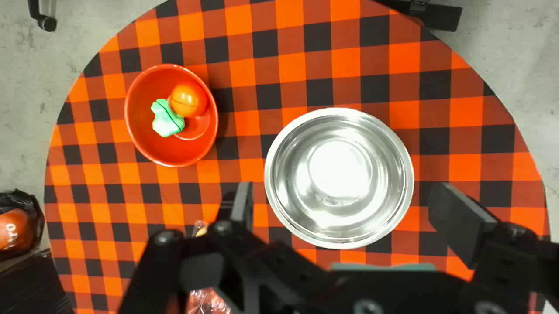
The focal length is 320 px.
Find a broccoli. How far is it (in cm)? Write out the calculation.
Pixel: (167, 118)
Opposite edges: (151, 106), (177, 132)
Size in the image = sqrt((177 - 151)**2 + (132 - 106)**2) = 37 px
True size ~ 5.6 cm
Distance = focal length * true size / size in the image = 320 * 5.6 / 37 = 48.4 cm
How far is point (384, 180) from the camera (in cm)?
46.6
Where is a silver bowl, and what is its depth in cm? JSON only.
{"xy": [339, 174], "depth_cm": 50.2}
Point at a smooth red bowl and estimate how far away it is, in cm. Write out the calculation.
Pixel: (153, 142)
Opposite edges: (171, 63), (171, 167)
Size in the image = 167 - 63 = 104 px
True size ~ 15.8 cm
Distance = focal length * true size / size in the image = 320 * 15.8 / 104 = 48.6 cm
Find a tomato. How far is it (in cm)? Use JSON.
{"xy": [189, 99], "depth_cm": 49.7}
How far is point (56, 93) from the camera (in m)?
1.448
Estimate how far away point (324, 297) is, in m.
0.077
